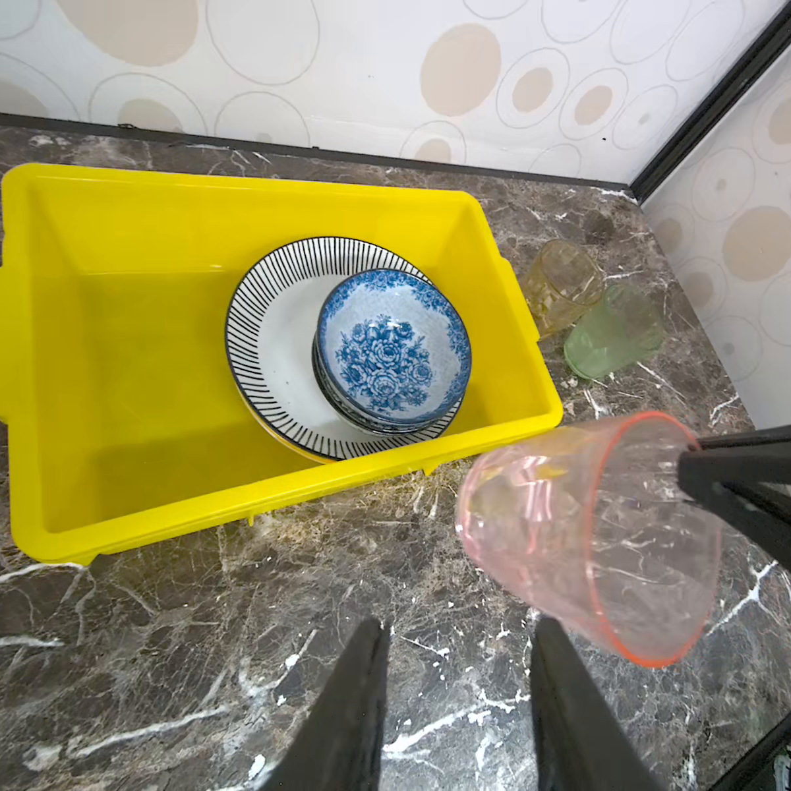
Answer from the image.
Is the strip of image to the left of the striped-rim plate at 275,342 narrower than the strip to its right?
yes
Should a rope on the striped-rim plate at 275,342 be pulled rightwards to centre it in the frame?
yes
